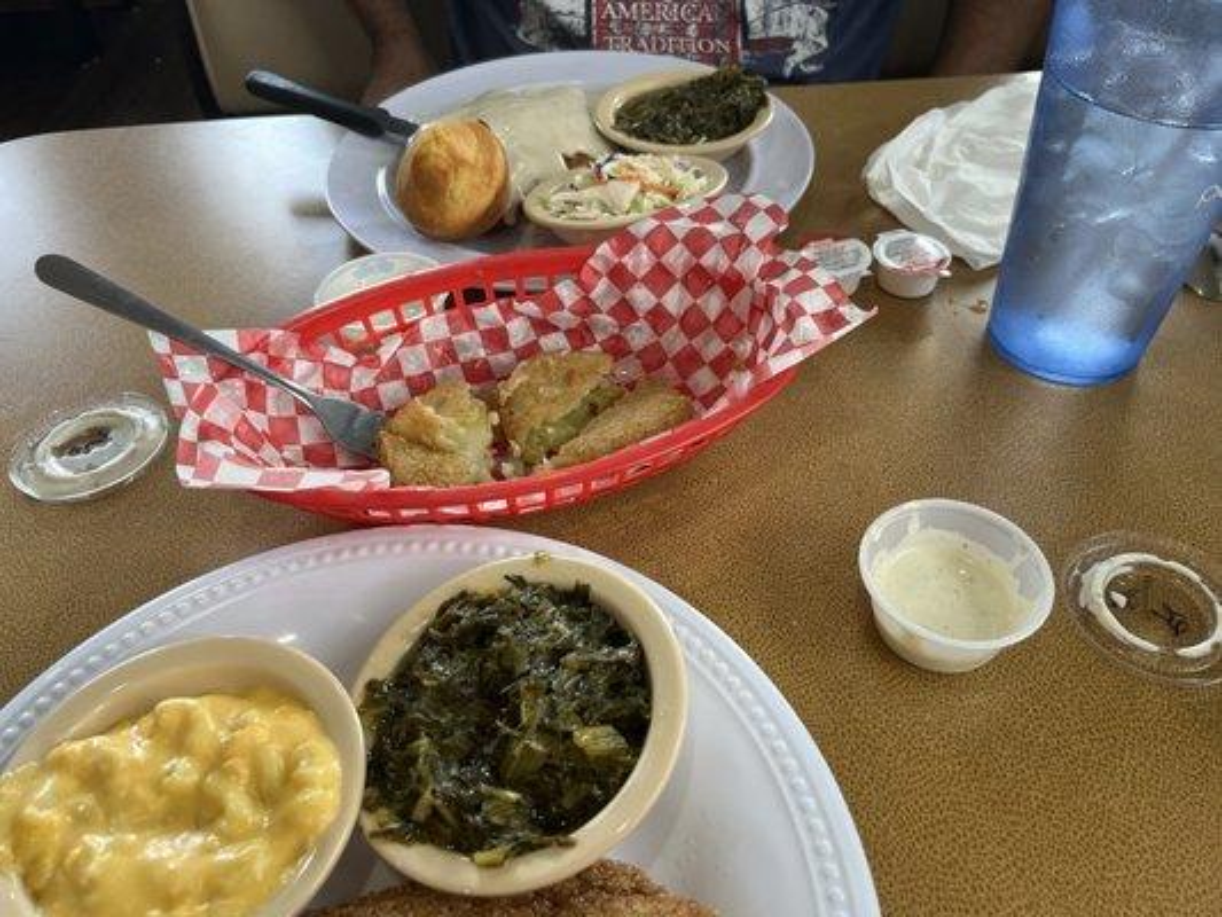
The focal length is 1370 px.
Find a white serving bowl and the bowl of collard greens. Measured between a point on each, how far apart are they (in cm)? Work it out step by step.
White serving bowl: at (636, 782), depth ≈ 39.0 cm
Bowl of collard greens: at (519, 725), depth ≈ 40.8 cm
Difference in the image plane ≈ 3.7 cm
Depth difference = 40.8 − 39.0 = 1.8 cm
Distance = √(difference in the image plane² + depth difference²) = √(3.7² + 1.8²) = 4.1 cm
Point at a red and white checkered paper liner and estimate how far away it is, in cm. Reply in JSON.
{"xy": [617, 306], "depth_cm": 54.8}
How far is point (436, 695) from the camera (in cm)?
41.6
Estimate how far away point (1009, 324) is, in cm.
54.9
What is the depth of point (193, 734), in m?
0.40
